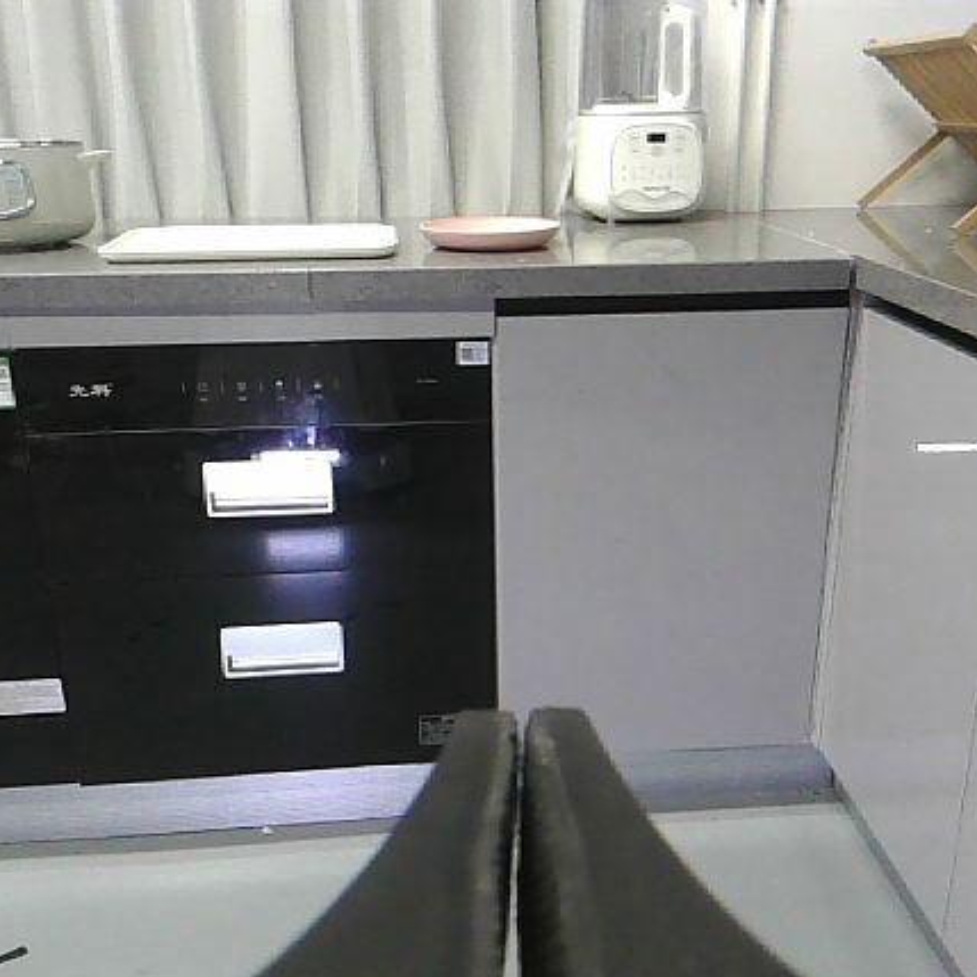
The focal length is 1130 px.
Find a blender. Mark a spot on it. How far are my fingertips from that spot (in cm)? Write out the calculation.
Where the fingertips would meet: pixel (525, 794), depth ≈ 12.0 cm
Blender: pixel (643, 124), depth ≈ 171.7 cm
Ahead = object depth - fingertip depth = 171.7 - 12.0 = 159.7 cm
Right of the fingertips ≈ 17.9 cm
Down from the fingertips ≈ -61.9 cm
Distance = √(ahead² + right² + down²) = √(159.7² + 17.9² + (-61.9)²) = 172.2 cm
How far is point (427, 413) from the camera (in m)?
1.456
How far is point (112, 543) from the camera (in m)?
1.475
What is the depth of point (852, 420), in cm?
145.2
